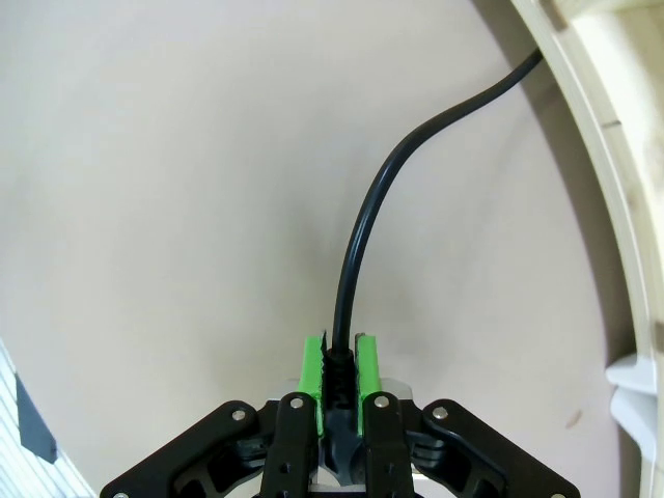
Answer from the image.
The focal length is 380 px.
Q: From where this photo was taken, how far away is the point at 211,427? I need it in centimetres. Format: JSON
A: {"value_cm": 9.1}
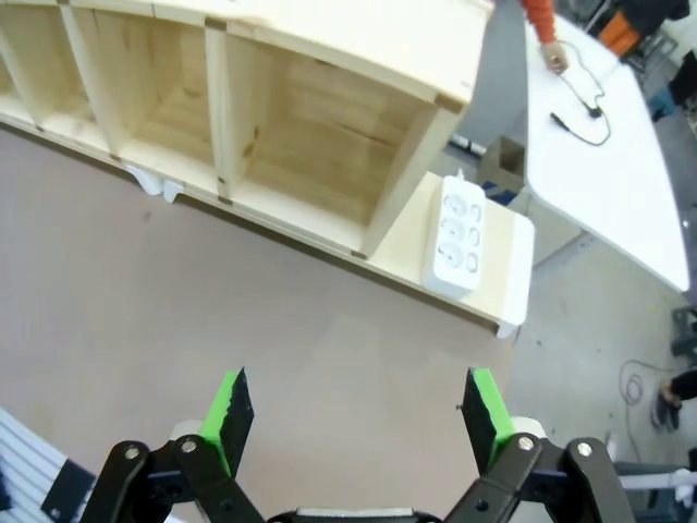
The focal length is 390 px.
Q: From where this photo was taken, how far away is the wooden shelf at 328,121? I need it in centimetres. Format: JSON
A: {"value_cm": 55.6}
